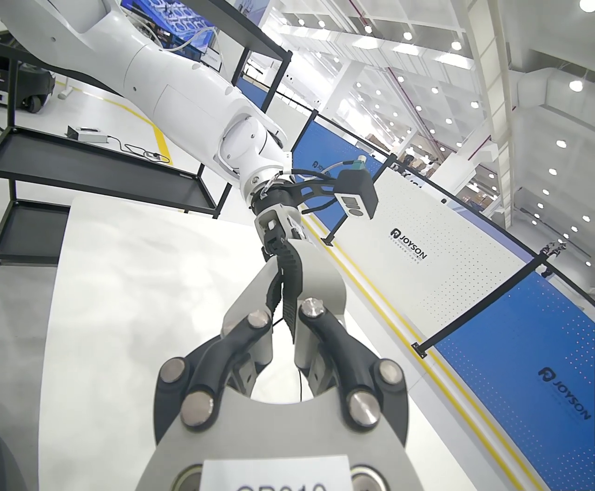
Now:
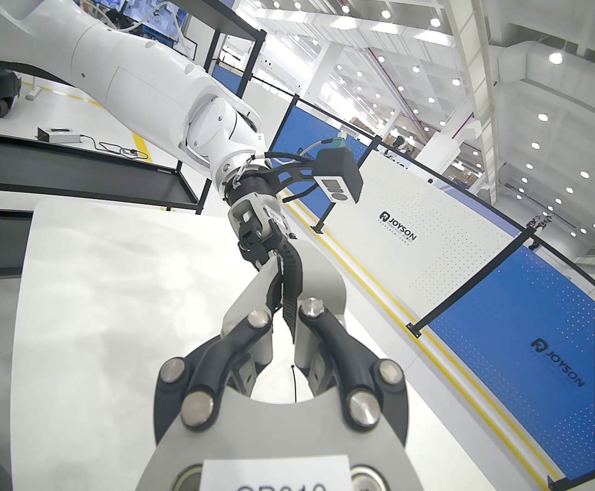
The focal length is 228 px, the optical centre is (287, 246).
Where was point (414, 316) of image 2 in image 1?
[421, 336]
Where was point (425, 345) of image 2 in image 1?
[430, 367]
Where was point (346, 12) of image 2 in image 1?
[368, 32]
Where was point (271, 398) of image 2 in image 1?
[277, 398]
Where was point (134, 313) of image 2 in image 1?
[157, 306]
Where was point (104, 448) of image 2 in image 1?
[125, 428]
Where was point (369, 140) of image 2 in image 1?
[384, 158]
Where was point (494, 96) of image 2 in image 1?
[512, 120]
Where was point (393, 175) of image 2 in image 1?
[406, 193]
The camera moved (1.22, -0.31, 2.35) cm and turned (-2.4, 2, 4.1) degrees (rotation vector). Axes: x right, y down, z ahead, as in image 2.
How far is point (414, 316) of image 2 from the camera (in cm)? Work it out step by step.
Match in image 1: (421, 336)
Lens distortion: small
Corrected for the turn = (421, 336) rotated by (2.4, -2, -4.1) degrees = (414, 314)
Shift in y = 314 - 316 = -2 px, too small to triangulate
Depth by eye ≈ 148.7 cm
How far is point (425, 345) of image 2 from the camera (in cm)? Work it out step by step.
Match in image 1: (430, 367)
Lens distortion: small
Corrected for the turn = (430, 367) rotated by (2.4, -2, -4.1) degrees = (424, 343)
Shift in y = 343 - 345 = -2 px, too small to triangulate
Depth by eye ≈ 167.8 cm
